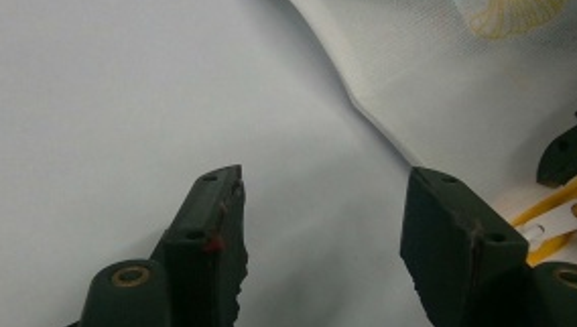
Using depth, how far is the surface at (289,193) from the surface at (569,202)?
3.5 inches
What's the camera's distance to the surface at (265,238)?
5.4 inches
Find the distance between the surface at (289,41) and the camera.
6.9 inches
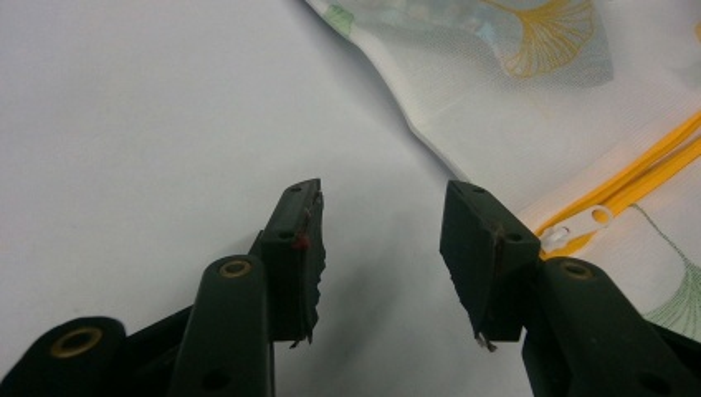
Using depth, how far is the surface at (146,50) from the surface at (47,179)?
3.1 inches
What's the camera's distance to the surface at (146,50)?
7.1 inches
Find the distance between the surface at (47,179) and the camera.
5.7 inches
